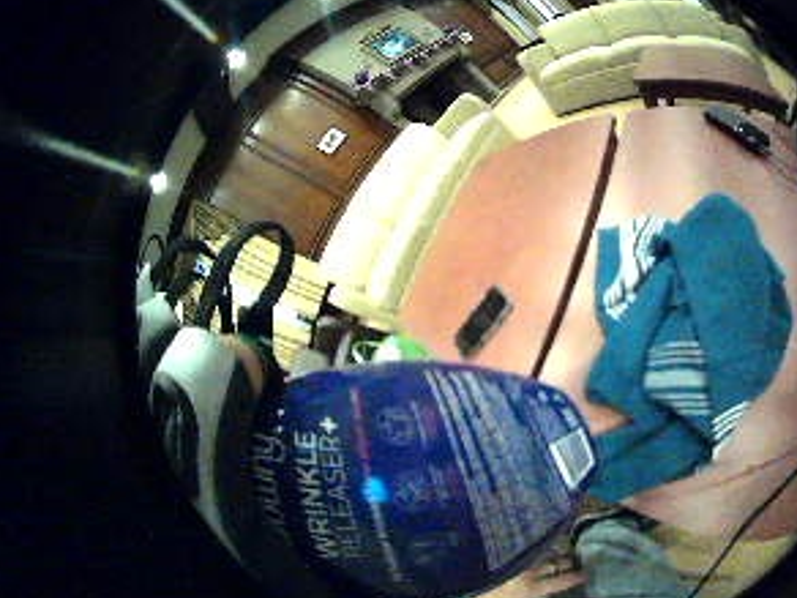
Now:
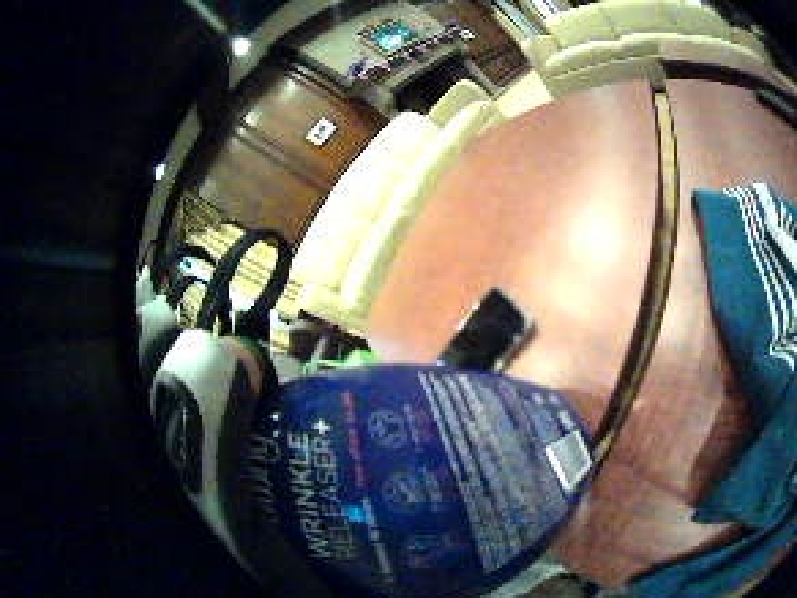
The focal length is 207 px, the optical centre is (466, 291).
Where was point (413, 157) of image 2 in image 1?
[424, 168]
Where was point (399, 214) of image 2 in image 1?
[418, 222]
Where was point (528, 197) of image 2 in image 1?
[512, 224]
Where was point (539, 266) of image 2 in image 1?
[515, 271]
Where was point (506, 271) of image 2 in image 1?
[497, 274]
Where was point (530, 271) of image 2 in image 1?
[510, 275]
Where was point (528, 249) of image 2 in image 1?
[509, 261]
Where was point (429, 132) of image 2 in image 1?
[438, 144]
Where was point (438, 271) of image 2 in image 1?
[453, 274]
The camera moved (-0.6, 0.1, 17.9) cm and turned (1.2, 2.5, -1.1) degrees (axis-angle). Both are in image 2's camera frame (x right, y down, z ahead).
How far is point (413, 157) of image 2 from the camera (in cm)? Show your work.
Same point in image 1: (424, 168)
Lens distortion: too large to triangulate
Depth: about 111.3 cm
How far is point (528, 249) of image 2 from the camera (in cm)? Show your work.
Same point in image 1: (509, 261)
Lens distortion: small
Without the rotation = (509, 261) rotated by (-1.2, -2.5, 1.1) degrees = (500, 266)
Shift in x = 500 - 528 = -28 px
Pixels from centre = 500 - 466 = 34 px
Depth = (focal length * move right - pixels from centre * move ahead) / shift = (207 * (-0.6) - 34 * 17.9) / (-28) = (-124.2 - 608.6) / (-28) = -732.8 / (-28) = 26.2 cm
